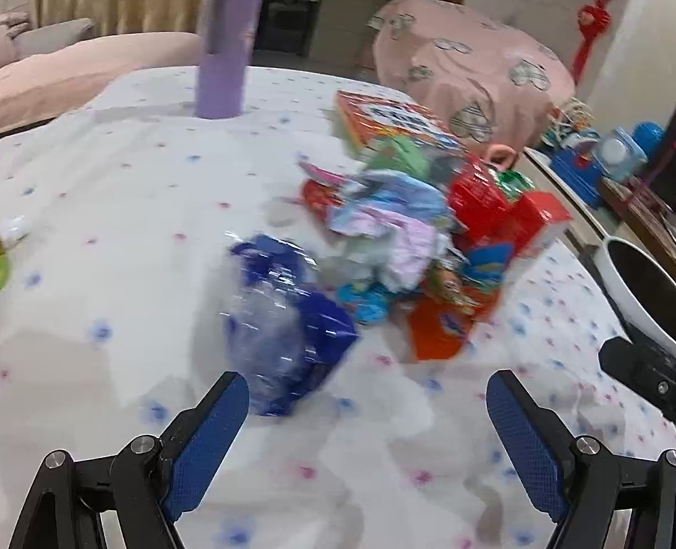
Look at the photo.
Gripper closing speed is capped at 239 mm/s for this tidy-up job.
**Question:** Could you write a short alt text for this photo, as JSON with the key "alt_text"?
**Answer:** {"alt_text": "A robot gripper reaches over a covered table holding a pile of colourful crumpled wrappers, with a purple cylinder standing farther back."}

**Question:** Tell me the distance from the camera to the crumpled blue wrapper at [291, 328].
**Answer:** Depth: 147 mm.

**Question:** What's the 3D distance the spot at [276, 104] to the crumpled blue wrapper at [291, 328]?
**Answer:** Estimated: 410 mm.

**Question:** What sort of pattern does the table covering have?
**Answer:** Small blue and pink spots on white

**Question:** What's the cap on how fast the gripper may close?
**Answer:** 239 mm/s

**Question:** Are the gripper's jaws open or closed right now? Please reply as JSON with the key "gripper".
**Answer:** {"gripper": "open"}

